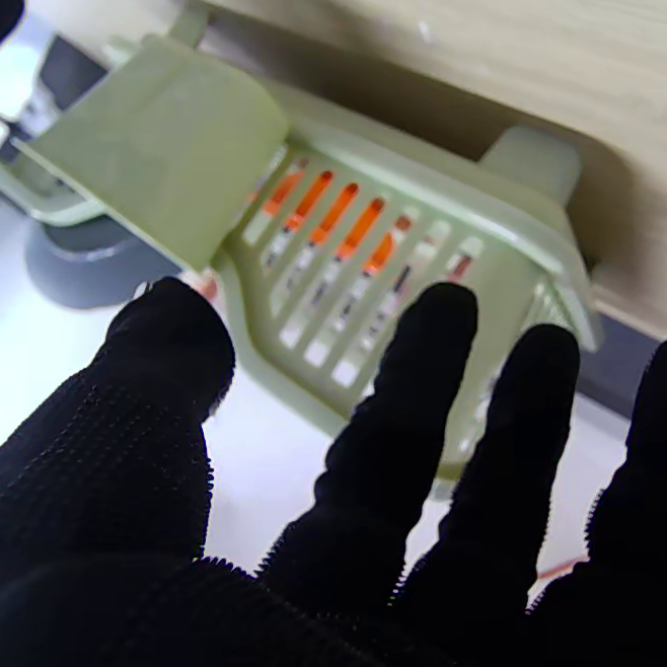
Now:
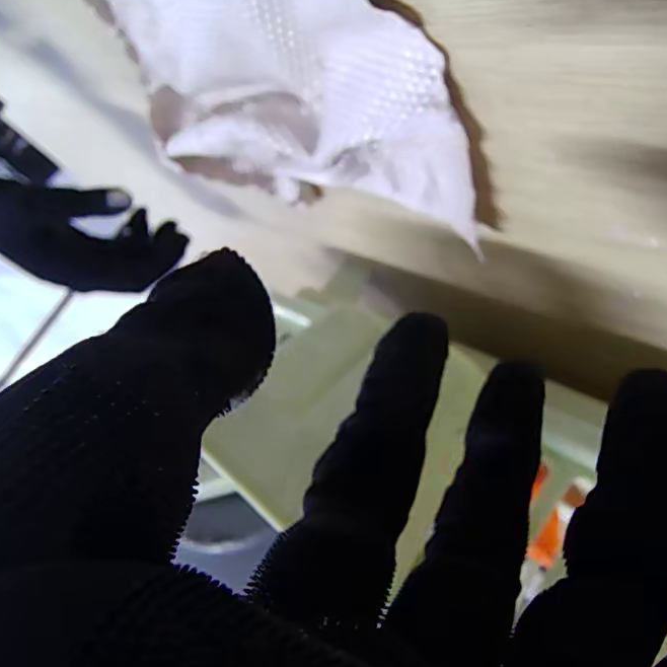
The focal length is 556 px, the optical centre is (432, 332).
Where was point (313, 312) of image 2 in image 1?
[149, 55]
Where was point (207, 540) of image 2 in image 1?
[83, 254]
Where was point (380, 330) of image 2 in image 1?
[185, 61]
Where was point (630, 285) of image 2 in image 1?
[378, 12]
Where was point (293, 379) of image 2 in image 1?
[111, 104]
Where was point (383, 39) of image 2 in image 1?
out of view
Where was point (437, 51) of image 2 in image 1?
out of view
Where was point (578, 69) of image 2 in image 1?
out of view
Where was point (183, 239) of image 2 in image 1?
out of view
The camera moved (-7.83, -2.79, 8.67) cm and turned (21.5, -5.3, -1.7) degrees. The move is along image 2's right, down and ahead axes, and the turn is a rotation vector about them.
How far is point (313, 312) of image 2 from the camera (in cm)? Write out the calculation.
In image 1: (149, 55)
Lens distortion: small
Corrected for the turn = (149, 55) rotated by (-21.5, 5.3, 1.7) degrees = (240, 283)
Shift in x = 240 − 313 = -73 px
Pixels from centre = 240 − 432 = -192 px
Depth = (focal length × move right − pixels from centre × move ahead) / shift = (556 × (-7.83) − (-192) × 8.67) / (-73) = (-4353.48 − (-1664.64)) / (-73) = -2688.84 / (-73) = 36.8 cm
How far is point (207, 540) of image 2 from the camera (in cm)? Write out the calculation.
In image 1: (83, 254)
Lens distortion: small
Corrected for the turn = (83, 254) rotated by (-21.5, 5.3, 1.7) degrees = (146, 455)
Shift in y = 455 − 540 = -85 px
Pixels from centre = 455 − 332 = 123 px
Depth = (focal length × move down − pixels from centre × move ahead) / shift = (556 × (-2.79) − 123 × 8.67) / (-85) = (-1551.24 − 1066.41) / (-85) = -2617.65 / (-85) = 30.8 cm
